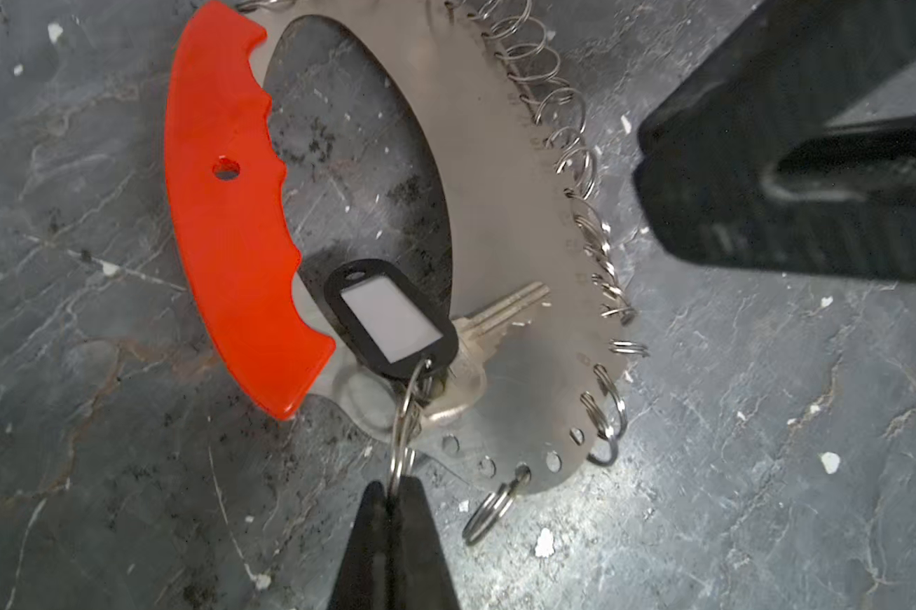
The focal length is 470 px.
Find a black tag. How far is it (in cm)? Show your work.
Pixel: (397, 329)
Edges: (334, 272), (439, 371)
Span in pixels = √((439 − 334)² + (371 − 272)²) = 144 px
True span ≈ 4.2 cm
Distance = focal length × true span / span in pixels = 470 × 4.2 / 144 = 13.7 cm
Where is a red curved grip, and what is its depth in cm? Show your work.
Pixel: (224, 169)
Edges: (194, 15), (283, 418)
Span in pixels = √((283 − 194)² + (418 − 15)²) = 413 px
True span ≈ 12.4 cm
Distance = focal length × true span / span in pixels = 470 × 12.4 / 413 = 14.1 cm
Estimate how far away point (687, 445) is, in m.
0.158
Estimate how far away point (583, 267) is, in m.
0.166
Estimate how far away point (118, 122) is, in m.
0.150
